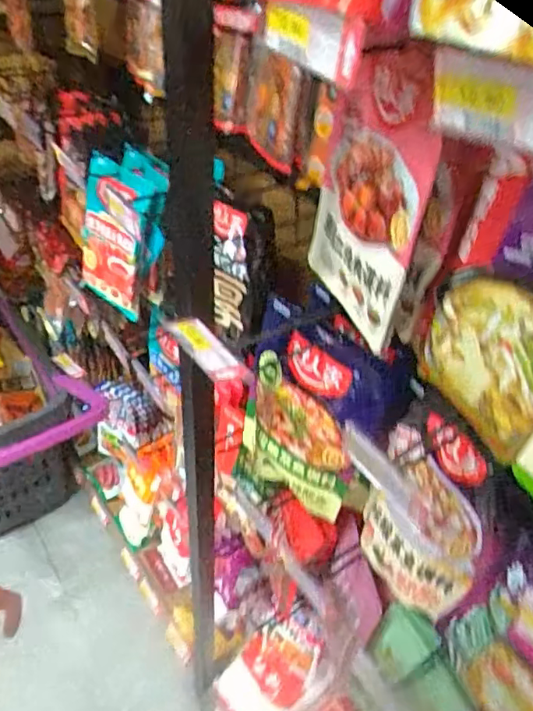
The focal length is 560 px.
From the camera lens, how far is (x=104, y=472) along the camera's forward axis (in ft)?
4.92

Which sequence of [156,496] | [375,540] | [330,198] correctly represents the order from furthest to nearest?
1. [156,496]
2. [375,540]
3. [330,198]

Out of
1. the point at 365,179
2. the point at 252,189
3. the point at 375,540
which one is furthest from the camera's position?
the point at 252,189

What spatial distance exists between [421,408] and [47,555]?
1252 mm

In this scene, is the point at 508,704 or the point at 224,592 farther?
the point at 224,592

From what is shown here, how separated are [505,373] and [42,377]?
1275 mm

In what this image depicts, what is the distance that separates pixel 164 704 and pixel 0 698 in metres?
0.41

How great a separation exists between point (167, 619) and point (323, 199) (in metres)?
1.14

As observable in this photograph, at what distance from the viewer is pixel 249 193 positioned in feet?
2.98

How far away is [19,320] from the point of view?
149.1cm

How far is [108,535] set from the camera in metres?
1.48

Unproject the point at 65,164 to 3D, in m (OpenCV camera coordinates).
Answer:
(-0.311, -0.295, 0.868)

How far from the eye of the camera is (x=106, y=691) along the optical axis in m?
1.32

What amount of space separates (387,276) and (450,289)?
54 millimetres

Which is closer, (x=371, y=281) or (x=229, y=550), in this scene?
(x=371, y=281)

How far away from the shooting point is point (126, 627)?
137.5cm

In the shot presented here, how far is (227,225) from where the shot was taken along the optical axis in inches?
34.39

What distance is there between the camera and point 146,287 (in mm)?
996

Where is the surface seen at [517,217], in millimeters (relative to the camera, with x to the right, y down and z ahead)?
(182, -100, 405)

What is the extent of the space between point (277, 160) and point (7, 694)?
136.3cm

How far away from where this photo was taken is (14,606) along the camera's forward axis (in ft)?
2.12

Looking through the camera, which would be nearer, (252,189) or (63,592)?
(252,189)

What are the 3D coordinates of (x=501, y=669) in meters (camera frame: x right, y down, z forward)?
(0.223, 0.297, 0.531)
